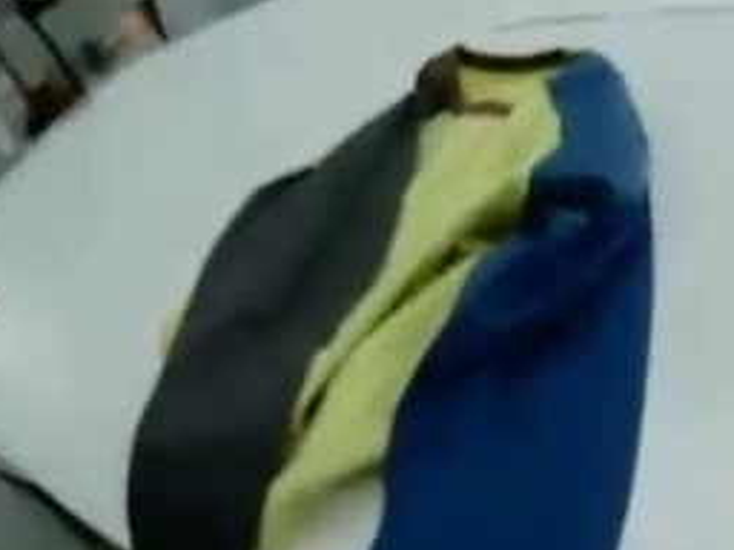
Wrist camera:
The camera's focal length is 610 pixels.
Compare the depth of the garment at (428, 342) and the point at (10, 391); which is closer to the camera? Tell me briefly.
The garment at (428, 342) is the nearer one.

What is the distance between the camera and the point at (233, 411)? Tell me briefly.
The point at (233, 411) sits about 11.3 in away.

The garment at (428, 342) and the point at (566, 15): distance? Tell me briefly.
Estimated: 17.5 in.

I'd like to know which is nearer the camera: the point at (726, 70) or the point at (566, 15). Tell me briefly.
The nearer one is the point at (726, 70).

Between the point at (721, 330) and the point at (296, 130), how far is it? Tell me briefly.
It comes to 18.6 in.

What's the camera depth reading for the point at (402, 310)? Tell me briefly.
Estimated at 11.5 in.

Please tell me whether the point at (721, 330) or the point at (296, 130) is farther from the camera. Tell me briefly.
I think the point at (296, 130).

